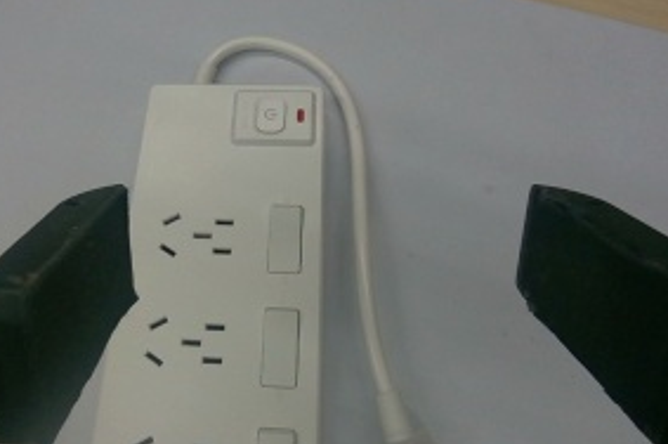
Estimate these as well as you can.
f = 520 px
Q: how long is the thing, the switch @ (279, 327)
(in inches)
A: Maybe 1.1in.
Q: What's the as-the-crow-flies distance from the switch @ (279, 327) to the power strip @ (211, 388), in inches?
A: Just about 1.4in.
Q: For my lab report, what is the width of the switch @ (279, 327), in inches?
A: 0.6in or so.
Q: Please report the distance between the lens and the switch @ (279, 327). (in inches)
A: Somewhere near 8.0in.
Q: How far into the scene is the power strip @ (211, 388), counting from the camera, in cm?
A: Looks like 19.7cm.
